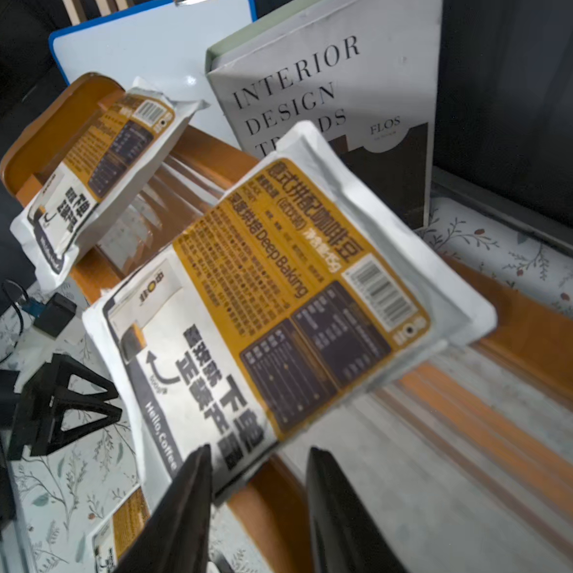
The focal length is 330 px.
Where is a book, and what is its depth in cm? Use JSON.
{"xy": [337, 64], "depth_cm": 25.0}
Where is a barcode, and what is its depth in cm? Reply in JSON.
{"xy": [370, 279], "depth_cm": 9.3}
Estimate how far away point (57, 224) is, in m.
0.17
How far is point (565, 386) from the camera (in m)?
0.08
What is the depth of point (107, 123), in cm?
18.6
